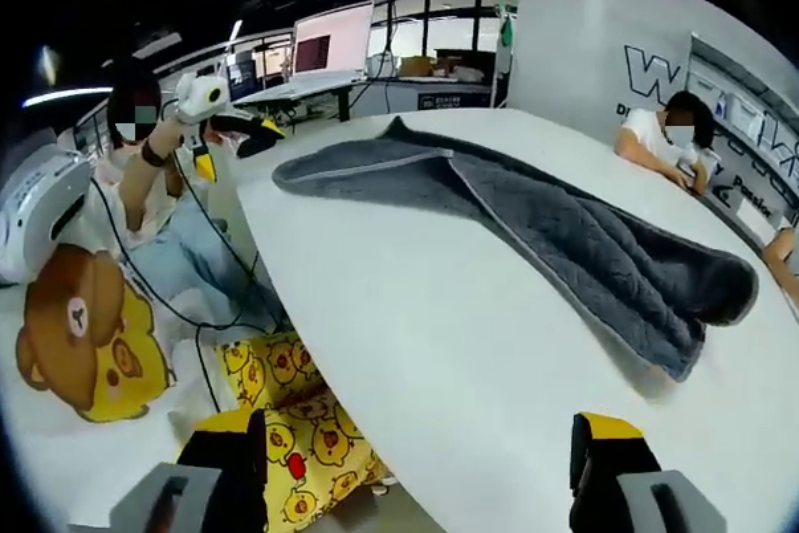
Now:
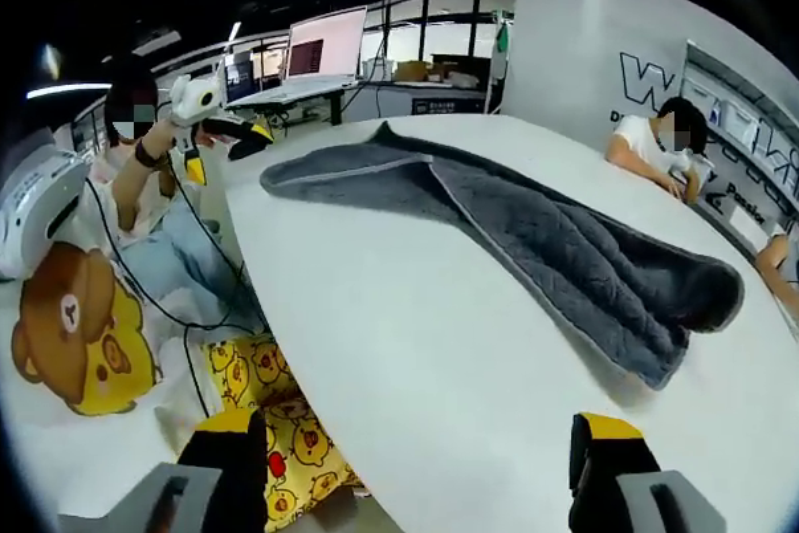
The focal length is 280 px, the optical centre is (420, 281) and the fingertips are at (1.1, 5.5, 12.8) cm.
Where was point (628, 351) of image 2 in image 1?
[650, 344]
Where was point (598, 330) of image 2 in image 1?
[622, 324]
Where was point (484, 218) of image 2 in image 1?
[506, 213]
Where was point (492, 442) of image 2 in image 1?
[504, 438]
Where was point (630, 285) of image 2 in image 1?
[650, 280]
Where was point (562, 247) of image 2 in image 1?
[584, 242]
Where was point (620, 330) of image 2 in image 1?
[642, 324]
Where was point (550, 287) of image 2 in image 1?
[575, 281]
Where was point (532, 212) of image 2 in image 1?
[553, 207]
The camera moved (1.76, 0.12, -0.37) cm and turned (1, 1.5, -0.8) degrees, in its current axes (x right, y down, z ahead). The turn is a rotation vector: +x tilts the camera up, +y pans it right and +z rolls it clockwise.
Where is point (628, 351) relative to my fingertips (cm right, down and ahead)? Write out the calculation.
Match in image 1: (650, 344)
Lens distortion: too large to triangulate
Estimated depth: about 19.1 cm
Right of the camera: about 18.5 cm
Down from the camera: about 6.2 cm
Offset = (right, down, depth) - fingertips = (18.5, 6.2, 19.1) - (1.1, 5.5, 12.8) = (17.4, 0.7, 6.3) cm
Is that point where the fingertips would close? no
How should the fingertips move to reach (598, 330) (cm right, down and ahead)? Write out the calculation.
Match in image 1: (622, 324)
Lens distortion: too large to triangulate
Estimated depth: about 20.8 cm
Right of the camera: about 15.7 cm
Down from the camera: about 4.3 cm
Offset = (right, down, depth) - fingertips = (15.7, 4.3, 20.8) - (1.1, 5.5, 12.8) = (14.6, -1.2, 8.0) cm
Is that point where the fingertips would close? no
